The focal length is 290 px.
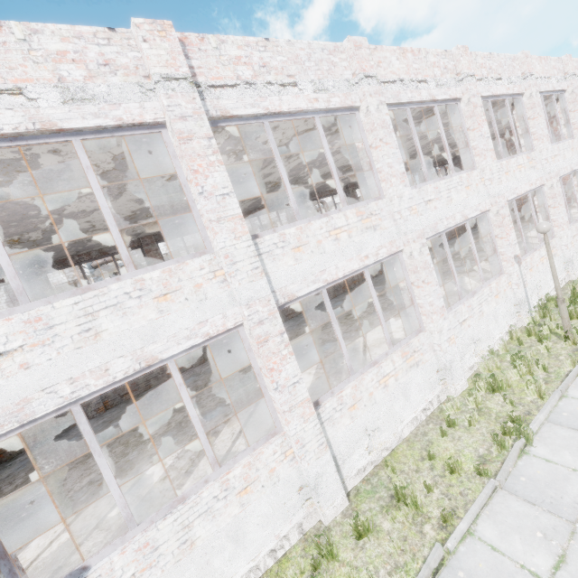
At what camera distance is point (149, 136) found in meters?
5.48

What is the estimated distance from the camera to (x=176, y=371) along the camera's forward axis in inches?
180

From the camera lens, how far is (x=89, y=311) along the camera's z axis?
398 centimetres

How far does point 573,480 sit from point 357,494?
356cm

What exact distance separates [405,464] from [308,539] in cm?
241

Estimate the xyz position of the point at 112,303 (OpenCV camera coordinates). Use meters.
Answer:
(-2.51, 0.21, 4.11)

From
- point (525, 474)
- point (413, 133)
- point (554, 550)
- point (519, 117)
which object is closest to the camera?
point (554, 550)

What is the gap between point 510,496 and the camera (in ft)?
15.6

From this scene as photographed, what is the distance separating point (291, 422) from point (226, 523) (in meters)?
1.84

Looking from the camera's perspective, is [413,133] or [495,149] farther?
[495,149]

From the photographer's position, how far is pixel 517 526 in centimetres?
433

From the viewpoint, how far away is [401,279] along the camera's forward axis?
24.8ft

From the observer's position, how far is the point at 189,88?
462 cm

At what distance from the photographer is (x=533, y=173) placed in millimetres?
10867

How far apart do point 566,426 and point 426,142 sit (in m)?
14.2

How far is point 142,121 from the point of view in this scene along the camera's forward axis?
445 centimetres

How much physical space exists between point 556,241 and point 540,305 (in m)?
3.37

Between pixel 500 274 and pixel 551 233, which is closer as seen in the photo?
pixel 500 274

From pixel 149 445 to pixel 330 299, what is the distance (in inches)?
506

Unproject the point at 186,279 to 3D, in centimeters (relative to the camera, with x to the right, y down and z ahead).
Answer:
(-164, -15, 462)

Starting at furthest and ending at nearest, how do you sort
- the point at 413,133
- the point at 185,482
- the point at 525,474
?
the point at 413,133 > the point at 185,482 > the point at 525,474

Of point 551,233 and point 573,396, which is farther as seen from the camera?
point 551,233

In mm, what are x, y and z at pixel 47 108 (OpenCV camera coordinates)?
(-3252, -2426, 3891)
